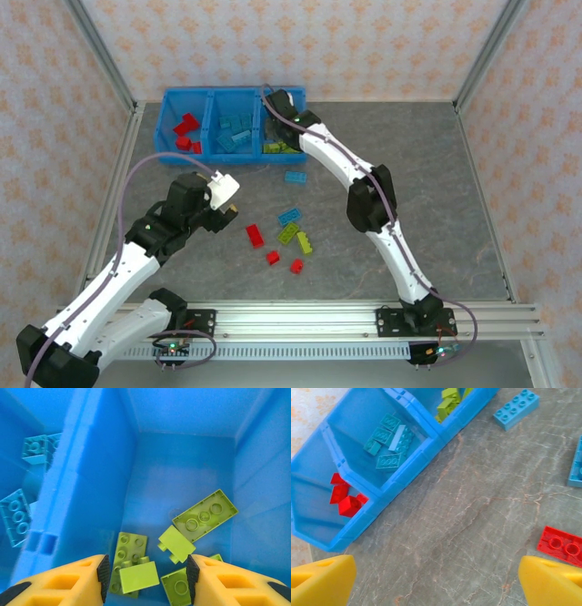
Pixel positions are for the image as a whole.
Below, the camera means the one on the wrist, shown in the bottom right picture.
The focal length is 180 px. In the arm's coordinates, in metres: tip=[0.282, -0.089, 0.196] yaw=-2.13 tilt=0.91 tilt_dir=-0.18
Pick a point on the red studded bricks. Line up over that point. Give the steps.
Red studded bricks: pixel (560, 545)
Where the gripper would land: (495, 565)
Error right in the picture ≈ 0.078 m
Error up in the picture ≈ 0.021 m
Picture right, in the arm's axes = (cos(yaw), sin(yaw)) = (cos(-2.13), sin(-2.13)) = (-0.531, -0.848)
Picture up, in the arm's axes = (-sin(yaw), cos(yaw)) = (0.848, -0.531)
Move = error right × picture right + error up × picture up = 0.078 × (-0.531, -0.848) + 0.021 × (0.848, -0.531) = (-0.024, -0.077) m
Target = tip + move = (0.282, -0.089) + (-0.024, -0.077) = (0.258, -0.166) m
Length of the move = √((-0.024)² + (-0.077)²) = 0.081 m
Lined up before moving (within 0.02 m)? 0.081 ≥ 0.02, so no
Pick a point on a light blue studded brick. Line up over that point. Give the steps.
Light blue studded brick: pixel (516, 407)
Where the gripper would land: (495, 565)
Error right in the picture ≈ 0.067 m
Error up in the picture ≈ 0.238 m
Picture right, in the arm's axes = (cos(yaw), sin(yaw)) = (cos(-2.13), sin(-2.13)) = (-0.531, -0.848)
Picture up, in the arm's axes = (-sin(yaw), cos(yaw)) = (0.848, -0.531)
Move = error right × picture right + error up × picture up = 0.067 × (-0.531, -0.848) + 0.238 × (0.848, -0.531) = (0.166, -0.183) m
Target = tip + move = (0.282, -0.089) + (0.166, -0.183) = (0.448, -0.272) m
Length of the move = √(0.166² + (-0.183)²) = 0.247 m
Lined up before moving (within 0.02 m)? 0.247 ≥ 0.02, so no
